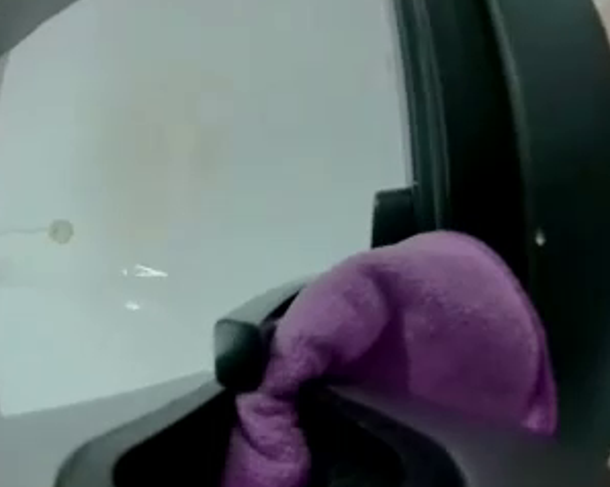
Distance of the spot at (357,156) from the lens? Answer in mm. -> Around 232 mm
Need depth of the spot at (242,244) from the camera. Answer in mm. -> Around 254 mm
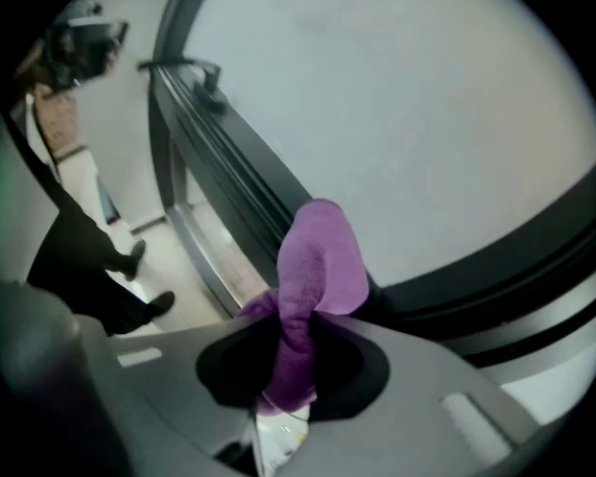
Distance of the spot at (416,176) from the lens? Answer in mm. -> Around 129 mm
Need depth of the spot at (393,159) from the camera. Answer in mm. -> Around 137 mm
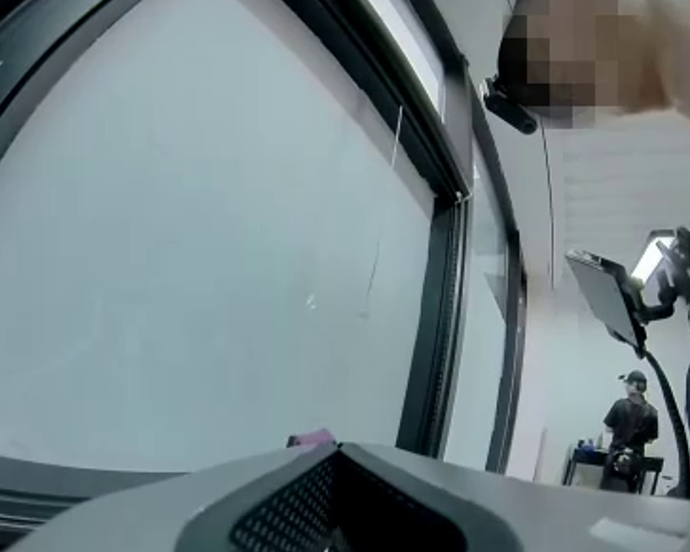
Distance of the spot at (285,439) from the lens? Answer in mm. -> Around 374 mm
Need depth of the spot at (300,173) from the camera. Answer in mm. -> Around 434 mm
